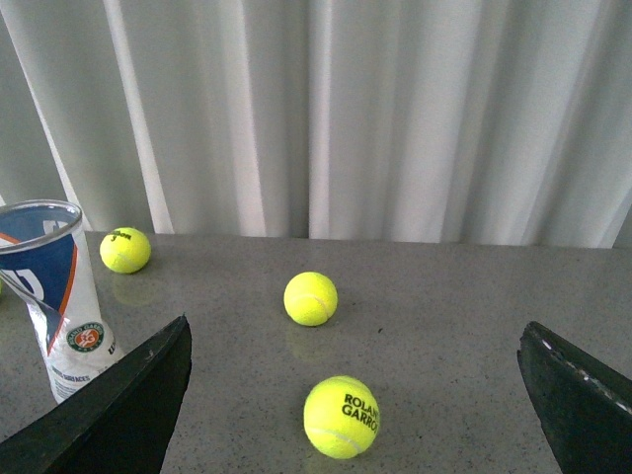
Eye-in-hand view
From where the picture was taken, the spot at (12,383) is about 42cm away.
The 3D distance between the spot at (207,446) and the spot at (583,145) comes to 70cm.
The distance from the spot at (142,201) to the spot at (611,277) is 80cm.
